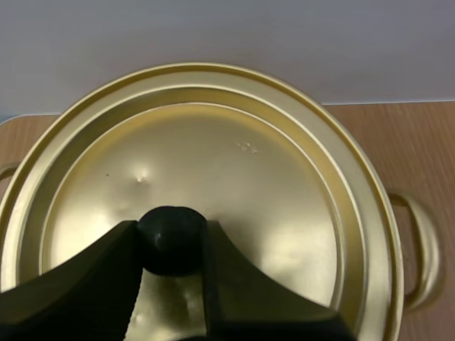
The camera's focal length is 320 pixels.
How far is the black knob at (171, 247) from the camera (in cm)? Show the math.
Physical span ~ 2.6 cm
Opposite edges: (171, 206), (171, 275)
Apparent span = 275 - 206 = 69 px
Depth = focal length * physical span / apparent span = 320 * 2.6 / 69 = 12.1 cm
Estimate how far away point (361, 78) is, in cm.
21.4
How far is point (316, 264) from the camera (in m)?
0.141
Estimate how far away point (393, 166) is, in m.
0.226
